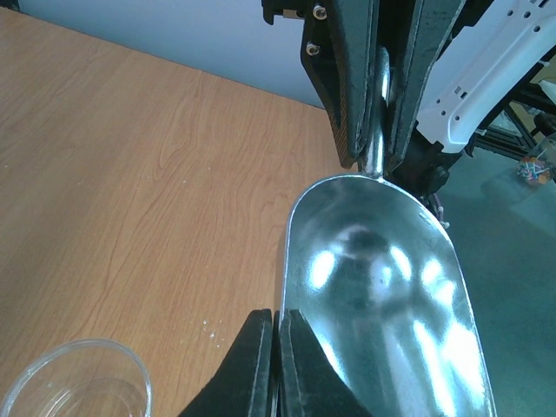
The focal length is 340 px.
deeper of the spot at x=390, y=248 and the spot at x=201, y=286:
the spot at x=201, y=286
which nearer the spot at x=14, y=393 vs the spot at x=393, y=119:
the spot at x=393, y=119
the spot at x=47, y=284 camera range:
33.7 cm
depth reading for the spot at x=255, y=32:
68.5 cm
